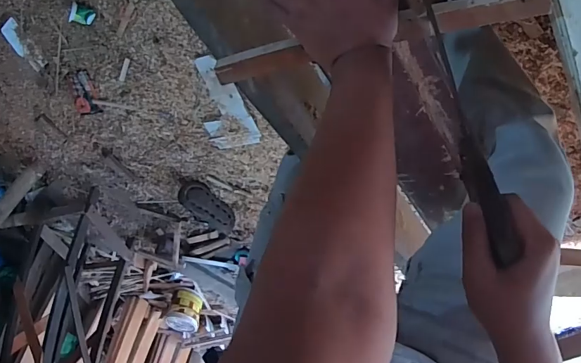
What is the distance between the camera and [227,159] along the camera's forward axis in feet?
4.92

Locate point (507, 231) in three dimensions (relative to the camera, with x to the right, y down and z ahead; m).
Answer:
(0.162, 0.039, 0.295)

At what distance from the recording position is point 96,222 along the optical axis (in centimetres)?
189.6

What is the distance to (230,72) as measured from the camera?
0.49 meters

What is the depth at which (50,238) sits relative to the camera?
6.307 ft

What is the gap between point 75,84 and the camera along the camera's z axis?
1379 mm

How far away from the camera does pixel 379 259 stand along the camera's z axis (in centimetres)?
24.8

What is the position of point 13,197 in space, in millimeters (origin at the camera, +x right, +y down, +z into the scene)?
(-1308, 78, 1703)

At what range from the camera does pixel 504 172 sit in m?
0.51

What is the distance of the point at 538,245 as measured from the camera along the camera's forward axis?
279mm

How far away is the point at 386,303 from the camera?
241mm
